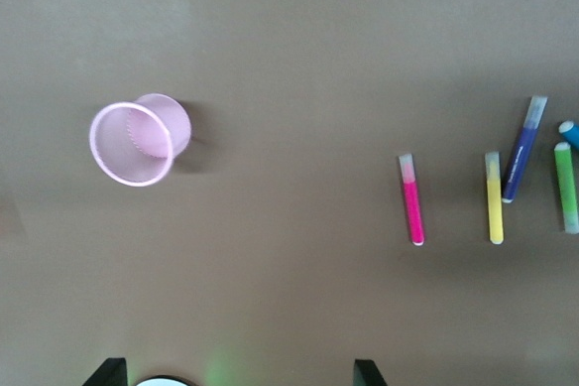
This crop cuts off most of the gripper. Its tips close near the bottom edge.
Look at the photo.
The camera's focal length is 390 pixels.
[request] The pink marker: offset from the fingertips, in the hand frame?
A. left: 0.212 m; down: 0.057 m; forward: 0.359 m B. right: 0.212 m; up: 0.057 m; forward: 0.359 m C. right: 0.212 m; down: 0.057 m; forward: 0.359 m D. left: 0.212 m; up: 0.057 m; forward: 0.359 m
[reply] B
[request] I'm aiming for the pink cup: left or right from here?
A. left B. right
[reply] A
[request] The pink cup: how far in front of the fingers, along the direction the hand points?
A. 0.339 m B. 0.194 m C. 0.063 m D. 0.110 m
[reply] A
